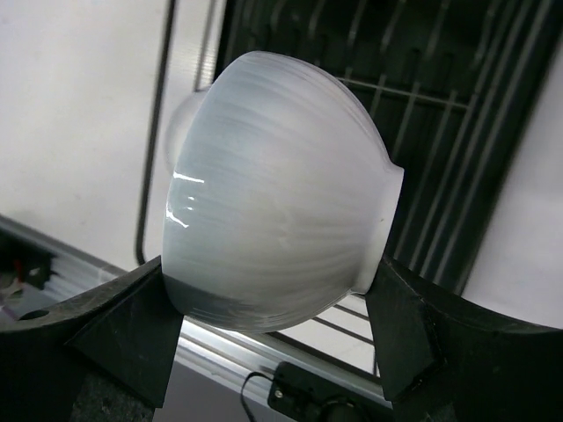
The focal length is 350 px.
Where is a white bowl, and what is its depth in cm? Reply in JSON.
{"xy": [286, 184], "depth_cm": 10.1}
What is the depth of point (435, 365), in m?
0.072
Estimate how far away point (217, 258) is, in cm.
10.2
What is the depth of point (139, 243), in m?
0.494
